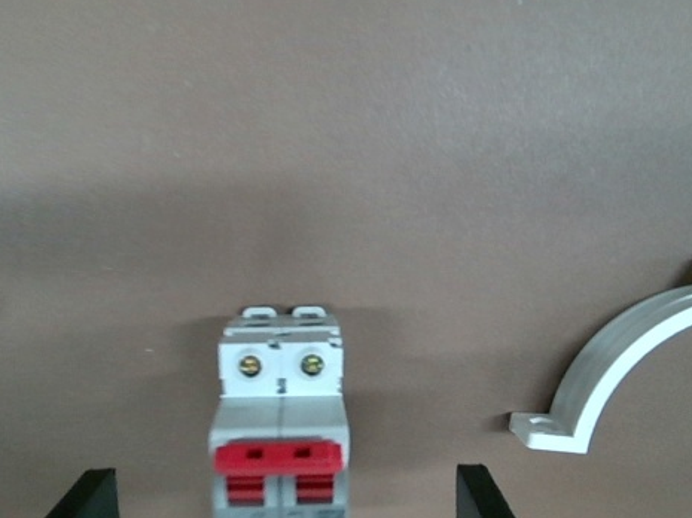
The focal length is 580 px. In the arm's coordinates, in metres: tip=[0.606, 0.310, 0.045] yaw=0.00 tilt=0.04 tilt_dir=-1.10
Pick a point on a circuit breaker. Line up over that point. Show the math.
Circuit breaker: at (279, 465)
Going straight down, the gripper lands at: (287, 476)
Gap right in the picture ≈ -0.001 m
Gap up in the picture ≈ 0.015 m
Picture right, in the arm's axes = (cos(yaw), sin(yaw)) = (cos(0.00), sin(0.00)) = (1.000, 0.000)
Picture up, in the arm's axes = (-sin(yaw), cos(yaw)) = (0.000, 1.000)
Move = gap right * picture right + gap up * picture up = -0.001 * (1.000, 0.000) + 0.015 * (0.000, 1.000) = (-0.001, 0.015) m
Goal = tip + move = (0.606, 0.310) + (-0.001, 0.015) = (0.605, 0.325) m
Distance to move = sqrt((-0.001)^2 + 0.015^2) = 0.015 m
Lined up before moving (within 0.02 m)? 0.015 < 0.02, so yes
